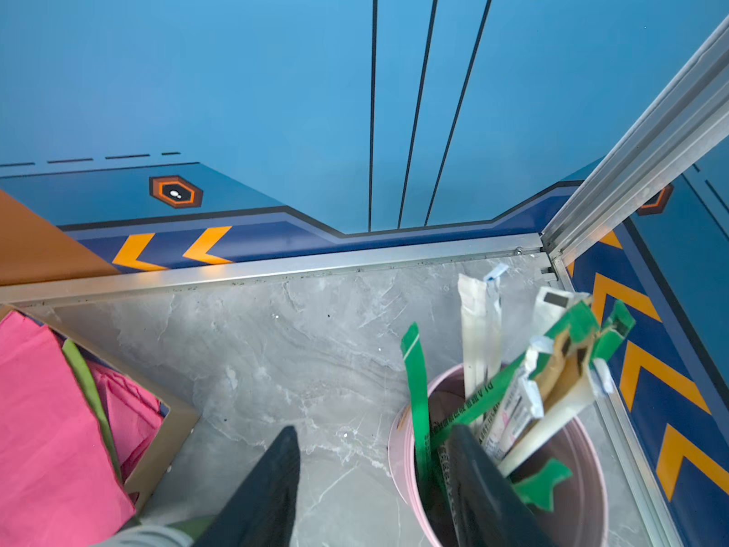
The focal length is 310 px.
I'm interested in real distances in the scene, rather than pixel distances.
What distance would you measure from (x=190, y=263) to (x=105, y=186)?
0.442 feet

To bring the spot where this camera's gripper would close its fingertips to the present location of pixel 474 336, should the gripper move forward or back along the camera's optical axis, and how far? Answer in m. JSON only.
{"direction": "forward", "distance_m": 0.059}

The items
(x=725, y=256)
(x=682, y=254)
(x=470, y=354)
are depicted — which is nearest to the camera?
(x=470, y=354)

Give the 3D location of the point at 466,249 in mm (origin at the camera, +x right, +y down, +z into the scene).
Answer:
(138, -31, 411)

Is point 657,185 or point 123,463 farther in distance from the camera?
point 657,185

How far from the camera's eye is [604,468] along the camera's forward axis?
0.974ft

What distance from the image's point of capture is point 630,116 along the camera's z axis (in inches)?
10.68

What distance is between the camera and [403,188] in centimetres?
32.7

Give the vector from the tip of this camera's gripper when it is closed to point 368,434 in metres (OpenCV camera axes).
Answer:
(0.002, 0.103, 0.216)

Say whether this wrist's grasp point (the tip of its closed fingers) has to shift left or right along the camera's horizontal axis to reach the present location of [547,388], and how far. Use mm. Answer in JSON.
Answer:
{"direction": "right", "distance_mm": 73}

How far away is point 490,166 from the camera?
0.310 metres

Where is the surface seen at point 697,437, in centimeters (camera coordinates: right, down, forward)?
(32.0, 14.7, 28.8)

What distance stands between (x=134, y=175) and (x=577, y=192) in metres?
0.469

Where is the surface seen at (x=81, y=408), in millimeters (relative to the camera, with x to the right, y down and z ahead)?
(-243, 108, 274)

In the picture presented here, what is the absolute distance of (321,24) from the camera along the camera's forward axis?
18.8 centimetres

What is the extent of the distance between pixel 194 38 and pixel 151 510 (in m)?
0.356

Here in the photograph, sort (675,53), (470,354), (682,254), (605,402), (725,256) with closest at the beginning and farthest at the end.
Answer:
(470,354)
(675,53)
(725,256)
(682,254)
(605,402)

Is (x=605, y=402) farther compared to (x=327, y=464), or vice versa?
(x=605, y=402)

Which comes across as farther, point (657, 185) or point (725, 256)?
point (657, 185)

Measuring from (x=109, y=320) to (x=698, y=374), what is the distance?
608 mm

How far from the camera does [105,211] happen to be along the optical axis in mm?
308

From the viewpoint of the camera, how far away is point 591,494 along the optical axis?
16.5cm

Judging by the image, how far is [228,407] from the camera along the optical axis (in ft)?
1.050

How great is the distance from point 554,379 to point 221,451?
0.305 m

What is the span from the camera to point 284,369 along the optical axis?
0.337 m

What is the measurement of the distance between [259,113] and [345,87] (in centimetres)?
6.9

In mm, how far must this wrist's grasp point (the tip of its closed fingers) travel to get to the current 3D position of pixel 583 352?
82
